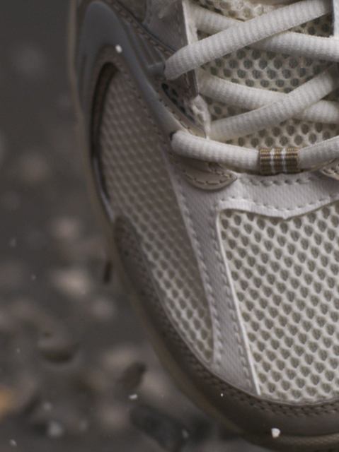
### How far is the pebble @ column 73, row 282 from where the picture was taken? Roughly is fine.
19cm.

